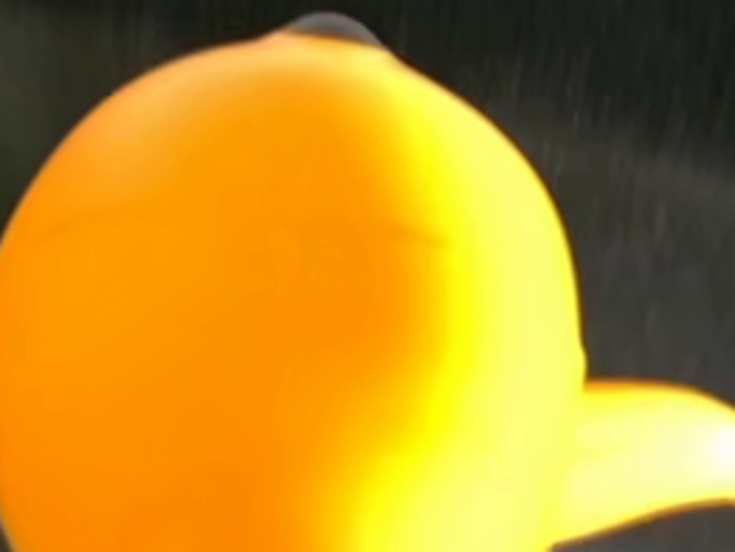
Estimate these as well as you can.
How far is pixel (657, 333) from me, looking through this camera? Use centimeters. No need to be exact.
29 cm from the camera.
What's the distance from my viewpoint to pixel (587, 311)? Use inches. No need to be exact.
The camera is 11 in from pixel (587, 311).
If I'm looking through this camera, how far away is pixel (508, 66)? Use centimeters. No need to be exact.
It's roughly 31 cm from the lens.
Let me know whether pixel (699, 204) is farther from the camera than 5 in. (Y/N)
Y
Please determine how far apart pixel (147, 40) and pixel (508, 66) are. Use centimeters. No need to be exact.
~12 cm
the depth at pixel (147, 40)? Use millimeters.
About 301 mm.
